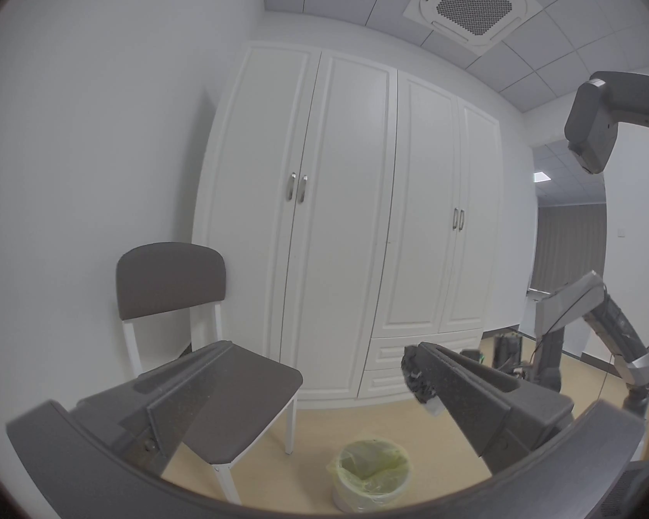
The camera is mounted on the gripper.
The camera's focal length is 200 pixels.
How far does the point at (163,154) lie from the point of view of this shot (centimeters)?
64.8
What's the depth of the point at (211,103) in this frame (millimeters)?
892
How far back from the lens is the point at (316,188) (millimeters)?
753
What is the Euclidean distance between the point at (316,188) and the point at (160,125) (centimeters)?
71.6
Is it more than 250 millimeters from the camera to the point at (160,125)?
yes
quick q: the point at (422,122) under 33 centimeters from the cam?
no
